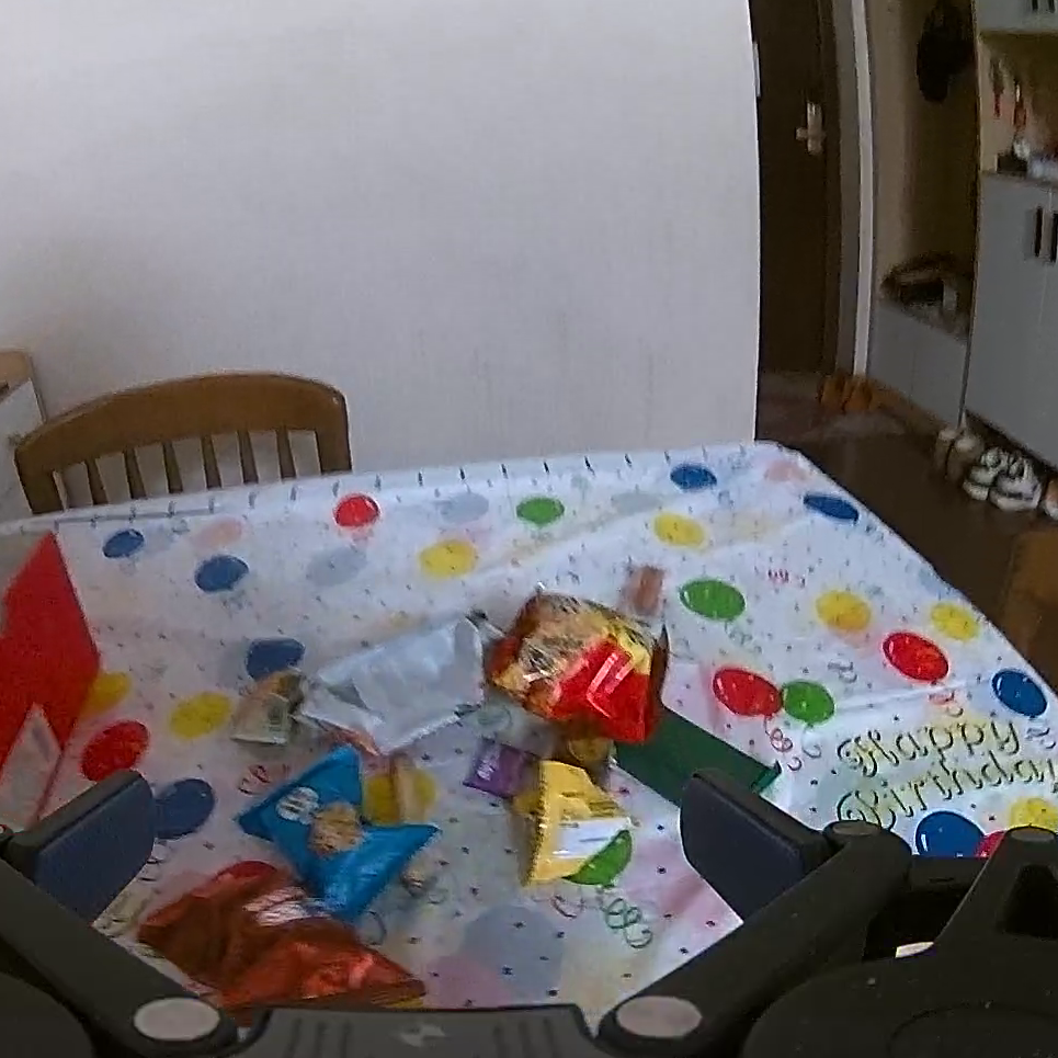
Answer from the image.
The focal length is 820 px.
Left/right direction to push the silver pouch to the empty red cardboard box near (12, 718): left.
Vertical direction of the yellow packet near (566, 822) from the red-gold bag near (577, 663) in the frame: down
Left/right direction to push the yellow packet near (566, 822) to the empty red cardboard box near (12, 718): left.
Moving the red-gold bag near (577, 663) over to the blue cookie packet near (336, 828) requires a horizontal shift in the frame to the left.
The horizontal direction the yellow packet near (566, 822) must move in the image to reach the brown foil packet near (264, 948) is left.
